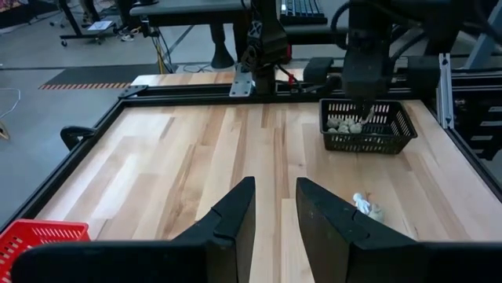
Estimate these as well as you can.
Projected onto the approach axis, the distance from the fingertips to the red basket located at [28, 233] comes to 7.2 in.
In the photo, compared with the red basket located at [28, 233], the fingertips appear higher.
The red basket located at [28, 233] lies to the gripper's left.
